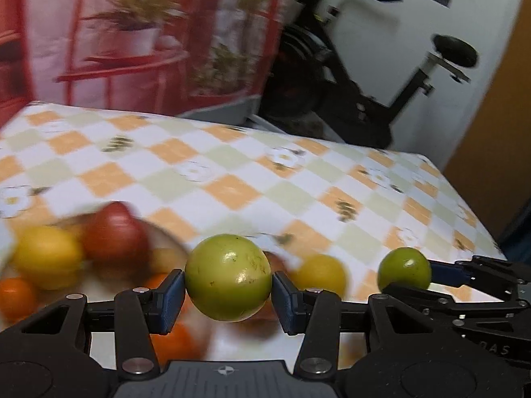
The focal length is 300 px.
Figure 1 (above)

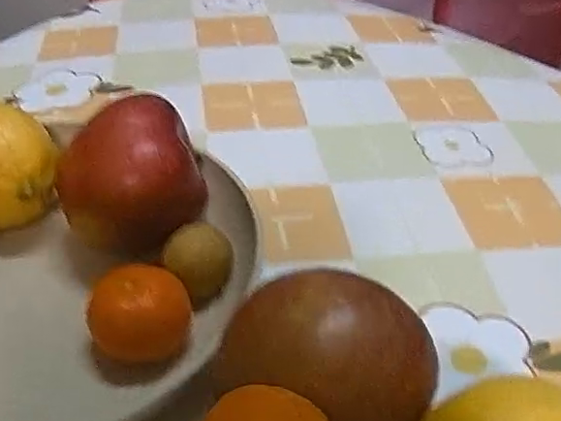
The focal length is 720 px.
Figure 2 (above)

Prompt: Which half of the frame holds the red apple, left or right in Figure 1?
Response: left

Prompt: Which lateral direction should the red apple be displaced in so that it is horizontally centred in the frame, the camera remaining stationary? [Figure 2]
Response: right

